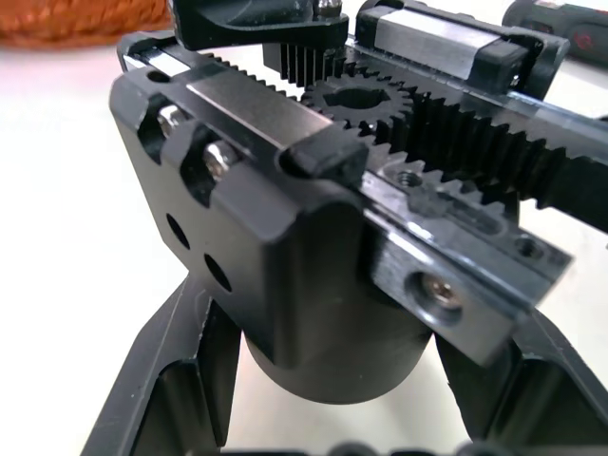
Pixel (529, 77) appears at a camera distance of 64 mm.
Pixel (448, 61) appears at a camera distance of 65 mm.
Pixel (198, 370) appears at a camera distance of 60 mm.
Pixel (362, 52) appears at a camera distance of 72 mm.
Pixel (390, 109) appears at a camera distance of 60 mm.
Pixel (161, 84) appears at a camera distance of 60 mm.
